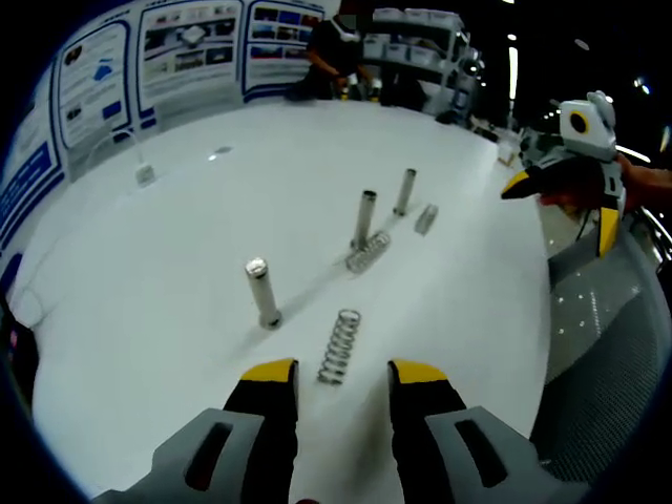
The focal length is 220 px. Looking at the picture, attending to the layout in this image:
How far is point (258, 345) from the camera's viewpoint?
0.433 feet

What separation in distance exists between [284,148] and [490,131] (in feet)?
18.593

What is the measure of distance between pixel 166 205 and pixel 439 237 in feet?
1.150

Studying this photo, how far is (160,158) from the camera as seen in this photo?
35.8 cm

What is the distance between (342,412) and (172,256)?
0.651 feet

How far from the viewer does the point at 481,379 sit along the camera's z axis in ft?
0.406

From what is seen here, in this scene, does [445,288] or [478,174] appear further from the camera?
[478,174]

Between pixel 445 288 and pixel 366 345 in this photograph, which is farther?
pixel 445 288

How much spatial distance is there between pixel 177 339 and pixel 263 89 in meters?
2.453

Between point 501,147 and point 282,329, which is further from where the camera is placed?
point 501,147

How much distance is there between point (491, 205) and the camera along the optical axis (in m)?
0.333

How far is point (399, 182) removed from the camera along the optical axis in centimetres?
32.6

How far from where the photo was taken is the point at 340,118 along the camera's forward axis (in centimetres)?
66.6

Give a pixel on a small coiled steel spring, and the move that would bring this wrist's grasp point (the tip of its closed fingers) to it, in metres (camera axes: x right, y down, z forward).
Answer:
(338, 348), offset (-0.004, 0.001, 0.023)

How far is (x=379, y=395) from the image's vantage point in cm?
11.8

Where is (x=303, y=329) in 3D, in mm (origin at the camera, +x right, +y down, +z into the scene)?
(-24, 49, 146)

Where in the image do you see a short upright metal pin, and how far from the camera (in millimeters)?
(264,295), 115 millimeters

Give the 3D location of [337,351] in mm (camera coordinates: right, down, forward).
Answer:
(-1, 62, 137)

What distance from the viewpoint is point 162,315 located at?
131 millimetres
